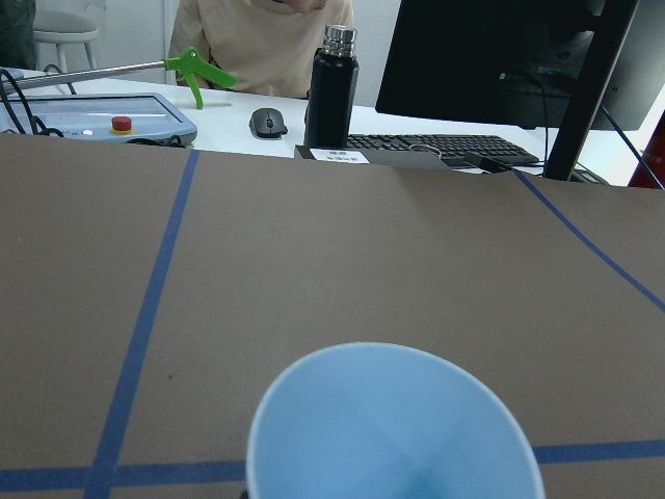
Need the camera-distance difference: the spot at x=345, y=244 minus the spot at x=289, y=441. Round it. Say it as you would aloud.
twenty-five centimetres
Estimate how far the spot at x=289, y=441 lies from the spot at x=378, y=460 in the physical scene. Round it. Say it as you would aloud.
four centimetres
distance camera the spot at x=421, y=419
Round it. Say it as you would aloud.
eighteen centimetres
